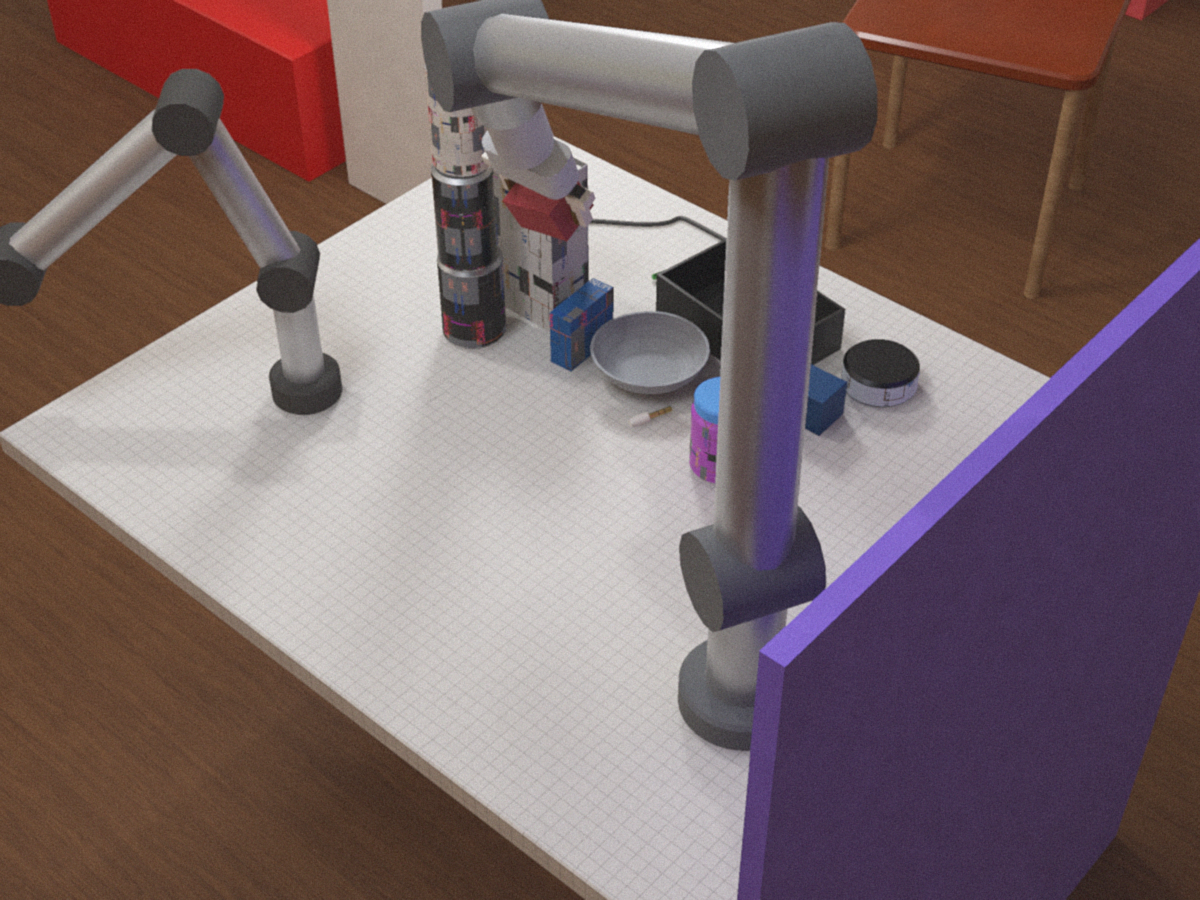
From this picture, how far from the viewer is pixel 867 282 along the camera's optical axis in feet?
10.484

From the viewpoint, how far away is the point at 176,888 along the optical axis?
2246mm

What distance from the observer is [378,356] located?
77.92 inches

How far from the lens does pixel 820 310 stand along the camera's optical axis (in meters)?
1.979

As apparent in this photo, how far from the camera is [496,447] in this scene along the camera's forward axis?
73.44 inches

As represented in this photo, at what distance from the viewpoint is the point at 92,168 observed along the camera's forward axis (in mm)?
1708

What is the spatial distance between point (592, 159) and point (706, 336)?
0.417 m

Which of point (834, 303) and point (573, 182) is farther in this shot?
point (834, 303)

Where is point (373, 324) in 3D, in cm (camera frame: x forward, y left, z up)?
(202.2, 26.4, 14.6)

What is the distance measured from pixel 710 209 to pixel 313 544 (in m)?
1.779

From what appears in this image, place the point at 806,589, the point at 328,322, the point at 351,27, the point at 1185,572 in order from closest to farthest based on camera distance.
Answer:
the point at 806,589, the point at 1185,572, the point at 328,322, the point at 351,27

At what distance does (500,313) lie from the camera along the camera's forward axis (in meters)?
1.973

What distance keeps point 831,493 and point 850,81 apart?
726 mm

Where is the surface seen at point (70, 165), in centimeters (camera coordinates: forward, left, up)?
(348.8, 106.6, 57.3)

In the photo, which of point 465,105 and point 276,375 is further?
point 276,375

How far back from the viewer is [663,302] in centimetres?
201.1

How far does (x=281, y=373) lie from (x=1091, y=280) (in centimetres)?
182.0
